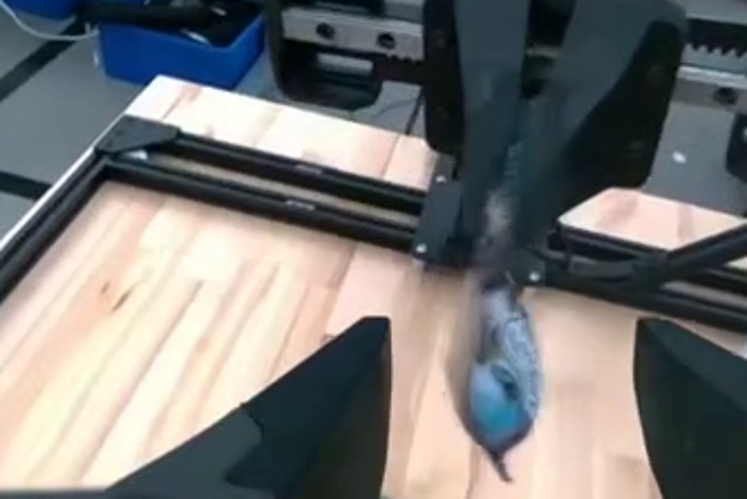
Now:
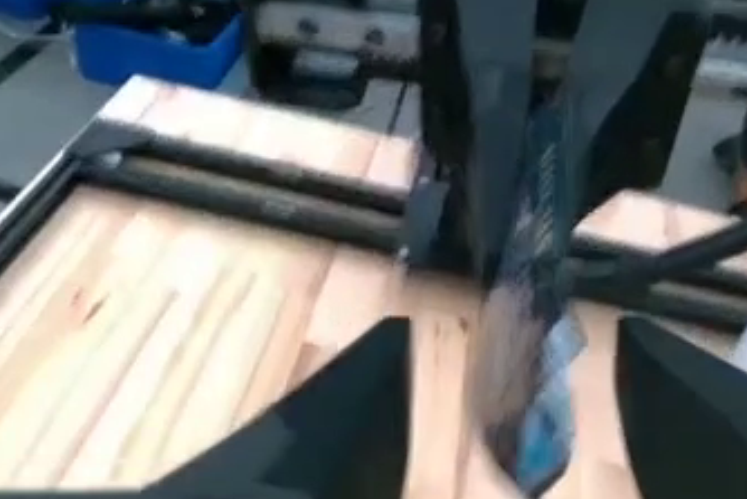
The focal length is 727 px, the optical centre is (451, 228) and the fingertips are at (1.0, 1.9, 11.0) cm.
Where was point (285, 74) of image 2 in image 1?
[304, 76]
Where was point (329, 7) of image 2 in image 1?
[345, 13]
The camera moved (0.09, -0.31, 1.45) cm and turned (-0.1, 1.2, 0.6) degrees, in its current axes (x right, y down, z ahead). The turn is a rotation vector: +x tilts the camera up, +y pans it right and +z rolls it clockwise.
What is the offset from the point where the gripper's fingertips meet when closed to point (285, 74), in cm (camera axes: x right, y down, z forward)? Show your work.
In image 1: (304, 76)
Lens distortion: small
With the camera's turn undone = (304, 76) rotated by (0.1, -1.2, -0.6) degrees = (286, 76)
Disparity in y = 76 - 74 = 2 px, too small to triangulate
Depth ≈ 22.7 cm
Right of the camera = (x - centre x) · depth / focal length = (285 - 451) · 22.7 / 727 = -5.2 cm
Down from the camera = (y - centre y) · depth / focal length = (74 - 228) · 22.7 / 727 = -4.8 cm
From the fingertips = (right, down, depth) - fingertips = (-5.2, -4.8, 22.7) - (1.0, 1.9, 11.0) = (-6.2, -6.7, 11.7) cm
Between the fingers? no
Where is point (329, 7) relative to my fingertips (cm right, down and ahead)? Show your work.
In image 1: (345, 13)
Lens distortion: small, but there's too little parallax to triangulate reliably
Depth ≈ 20.5 cm
Right of the camera = (x - centre x) · depth / focal length = (329 - 451) · 20.5 / 727 = -3.4 cm
Down from the camera = (y - centre y) · depth / focal length = (7 - 228) · 20.5 / 727 = -6.2 cm
From the fingertips = (right, down, depth) - fingertips = (-3.4, -6.2, 20.5) - (1.0, 1.9, 11.0) = (-4.4, -8.1, 9.5) cm
Between the fingers? no
